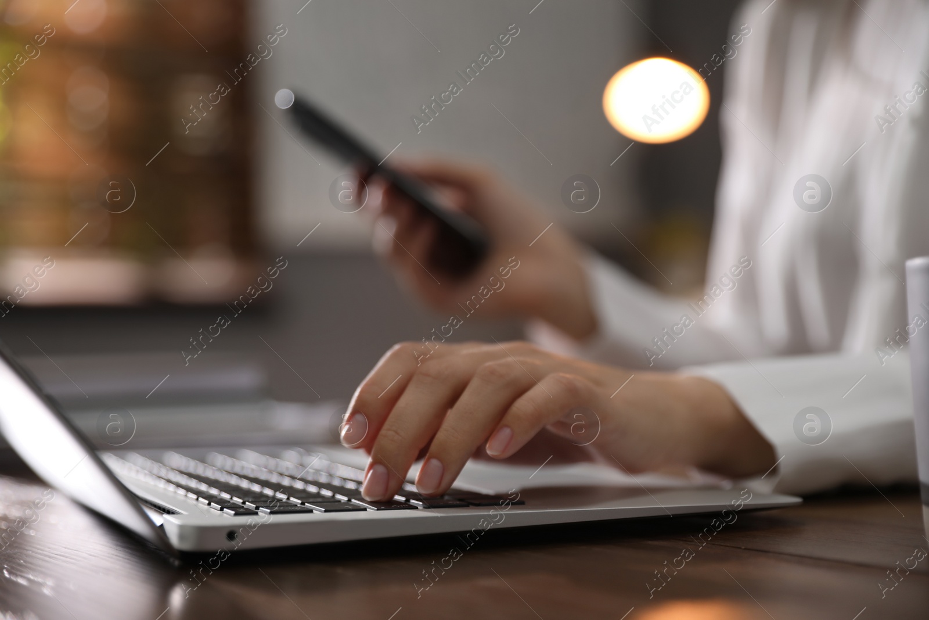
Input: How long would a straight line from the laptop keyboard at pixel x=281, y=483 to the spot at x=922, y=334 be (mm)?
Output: About 209 mm
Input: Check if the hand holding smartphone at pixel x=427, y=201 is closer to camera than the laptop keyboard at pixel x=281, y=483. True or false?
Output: False
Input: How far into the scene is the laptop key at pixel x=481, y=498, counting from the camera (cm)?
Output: About 39.4 cm
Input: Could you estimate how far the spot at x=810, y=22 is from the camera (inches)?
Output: About 25.3 in
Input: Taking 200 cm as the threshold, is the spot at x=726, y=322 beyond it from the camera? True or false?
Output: False
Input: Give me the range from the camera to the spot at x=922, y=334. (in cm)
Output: About 37.5 cm
